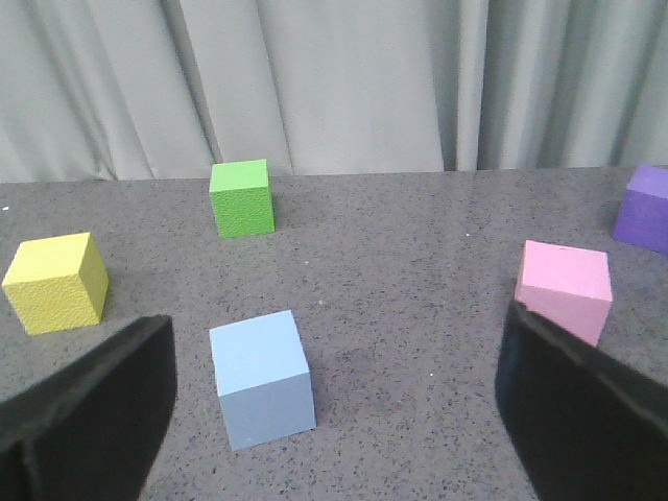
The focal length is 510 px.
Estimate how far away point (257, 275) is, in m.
0.511
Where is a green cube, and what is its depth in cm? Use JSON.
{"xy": [242, 197], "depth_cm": 53.7}
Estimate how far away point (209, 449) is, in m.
0.359
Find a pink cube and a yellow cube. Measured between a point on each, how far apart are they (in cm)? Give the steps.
Pink cube: pixel (564, 287), depth: about 38.7 cm
Yellow cube: pixel (57, 283), depth: about 43.0 cm
Offset across the image: about 40.3 cm
Depth offset = 43.0 - 38.7 = 4.3 cm
Total distance = sqrt(offset across the image^2 + depth offset^2) = sqrt(40.3^2 + 4.3^2) = 40.5 cm
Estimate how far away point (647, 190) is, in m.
0.490
